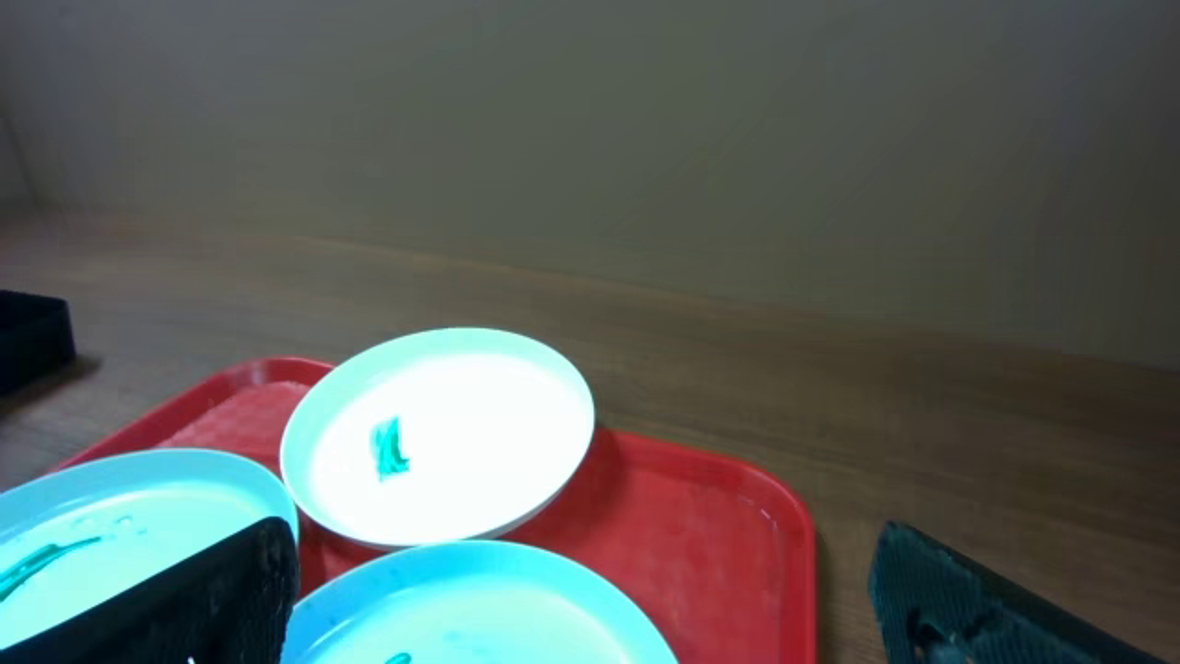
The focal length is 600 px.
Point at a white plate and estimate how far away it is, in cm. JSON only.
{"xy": [478, 434], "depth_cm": 39.1}
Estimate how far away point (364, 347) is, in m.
0.504
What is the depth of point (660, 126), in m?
0.560
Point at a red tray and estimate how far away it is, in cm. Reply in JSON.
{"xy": [718, 526], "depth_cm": 33.5}
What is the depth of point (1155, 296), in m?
0.506
